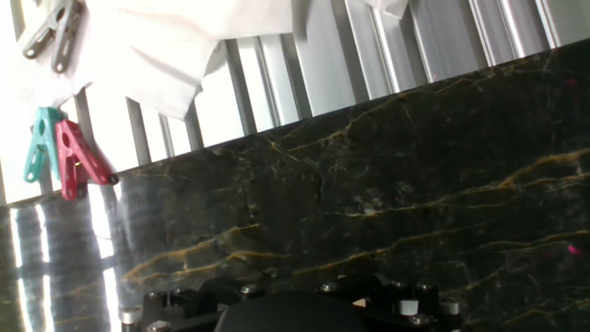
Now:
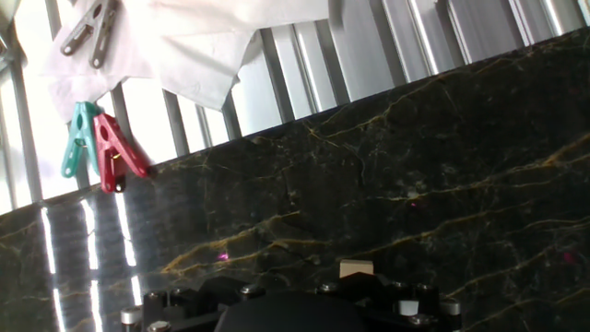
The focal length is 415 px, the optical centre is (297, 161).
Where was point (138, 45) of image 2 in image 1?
[102, 51]
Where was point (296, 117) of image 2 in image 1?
[258, 130]
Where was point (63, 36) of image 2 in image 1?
[26, 38]
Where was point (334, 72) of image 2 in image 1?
[297, 85]
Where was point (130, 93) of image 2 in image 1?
[93, 99]
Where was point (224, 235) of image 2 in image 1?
[183, 245]
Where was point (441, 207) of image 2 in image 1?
[396, 225]
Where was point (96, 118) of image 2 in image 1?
[58, 124]
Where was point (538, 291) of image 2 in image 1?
[487, 311]
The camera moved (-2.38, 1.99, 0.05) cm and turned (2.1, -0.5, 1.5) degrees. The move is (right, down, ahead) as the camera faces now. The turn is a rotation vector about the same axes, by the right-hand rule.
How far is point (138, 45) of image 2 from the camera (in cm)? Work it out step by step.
Match in image 1: (102, 51)
Lens distortion: small
Without the rotation = (102, 51) rotated by (-2.1, 0.5, -1.5) degrees = (106, 73)
Shift in x = 106 - 138 = -32 px
Pixels from centre = 106 - 297 = -191 px
Depth = (focal length * move right - pixels from centre * move ahead) / shift = (415 * (-2.38) - (-191) * 0.05) / (-32) = (-987.7 - (-9.55)) / (-32) = -978.15 / (-32) = 30.6 cm
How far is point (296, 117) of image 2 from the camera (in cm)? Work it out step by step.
Match in image 1: (258, 130)
Lens distortion: small
Without the rotation = (258, 130) rotated by (-2.1, 0.5, -1.5) degrees = (261, 146)
Shift in x = 261 - 296 = -35 px
Pixels from centre = 261 - 297 = -36 px
Depth = (focal length * move right - pixels from centre * move ahead) / shift = (415 * (-2.38) - (-36) * 0.05) / (-35) = (-987.7 - (-1.8)) / (-35) = -985.9 / (-35) = 28.2 cm
